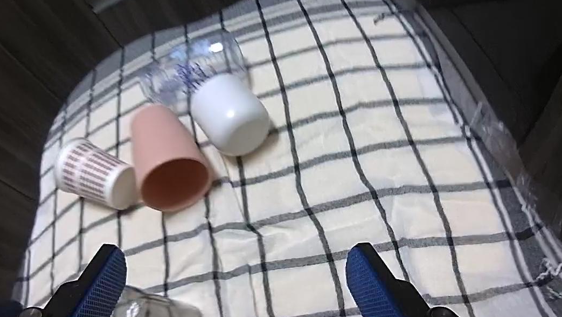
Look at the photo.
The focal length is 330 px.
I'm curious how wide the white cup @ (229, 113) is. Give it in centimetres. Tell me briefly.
Looks like 6.0 centimetres.
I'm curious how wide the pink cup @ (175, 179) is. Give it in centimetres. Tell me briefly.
Looks like 6.3 centimetres.
